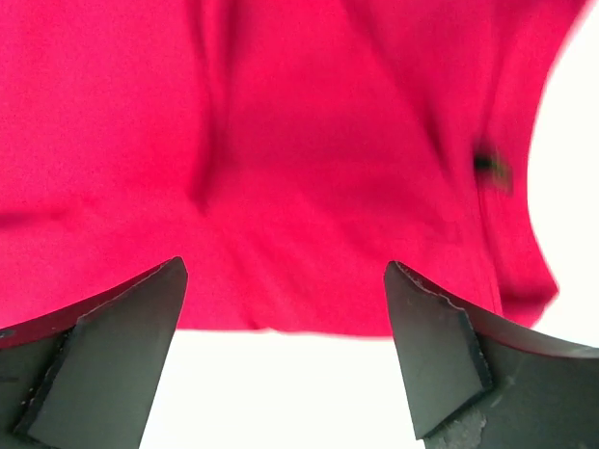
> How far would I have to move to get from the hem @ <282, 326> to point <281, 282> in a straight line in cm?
3.5 cm.
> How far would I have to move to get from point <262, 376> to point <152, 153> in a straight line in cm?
17.2 cm.
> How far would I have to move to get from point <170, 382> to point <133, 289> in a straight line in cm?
22.3 cm.
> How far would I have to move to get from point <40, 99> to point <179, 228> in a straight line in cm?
10.2 cm.
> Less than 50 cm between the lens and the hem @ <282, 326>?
Yes.
